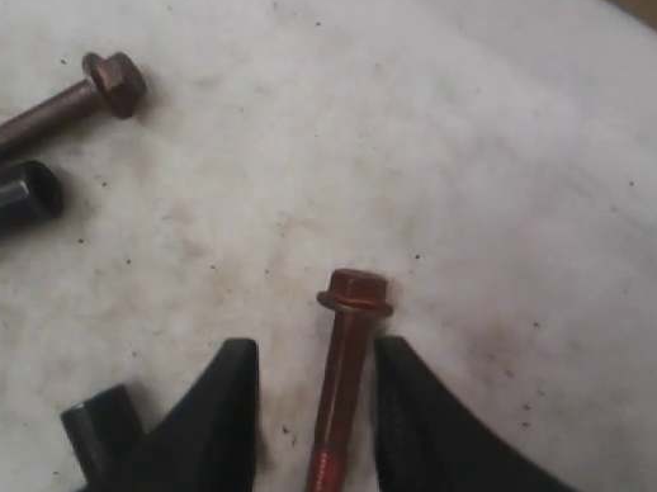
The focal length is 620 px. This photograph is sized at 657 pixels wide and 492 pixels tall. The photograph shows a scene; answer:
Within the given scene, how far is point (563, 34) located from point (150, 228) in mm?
130

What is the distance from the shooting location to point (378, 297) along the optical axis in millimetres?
170

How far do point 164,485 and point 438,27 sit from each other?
147 millimetres

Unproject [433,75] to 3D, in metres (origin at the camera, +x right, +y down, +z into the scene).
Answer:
(0.030, -0.049, 0.176)

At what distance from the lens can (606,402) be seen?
0.564ft

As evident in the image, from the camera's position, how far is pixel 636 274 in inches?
6.76

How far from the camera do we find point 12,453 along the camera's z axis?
0.601 ft

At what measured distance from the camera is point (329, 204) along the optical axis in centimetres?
17.8

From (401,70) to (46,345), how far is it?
0.13 meters

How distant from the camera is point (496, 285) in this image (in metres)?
0.17

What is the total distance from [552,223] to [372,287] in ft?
0.17

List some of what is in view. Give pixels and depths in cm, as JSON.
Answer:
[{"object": "bolt", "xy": [338, 410], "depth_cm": 16.7}, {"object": "black sleeve", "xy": [99, 431], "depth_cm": 16.6}]

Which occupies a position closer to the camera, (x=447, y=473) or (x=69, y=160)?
(x=447, y=473)

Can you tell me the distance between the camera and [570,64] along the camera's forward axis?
0.17 metres

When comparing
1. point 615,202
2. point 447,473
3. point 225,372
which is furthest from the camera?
point 615,202

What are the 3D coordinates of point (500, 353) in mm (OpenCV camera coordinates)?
(47, 29, 174)

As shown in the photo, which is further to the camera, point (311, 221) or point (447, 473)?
point (311, 221)

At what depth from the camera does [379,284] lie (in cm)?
17.1
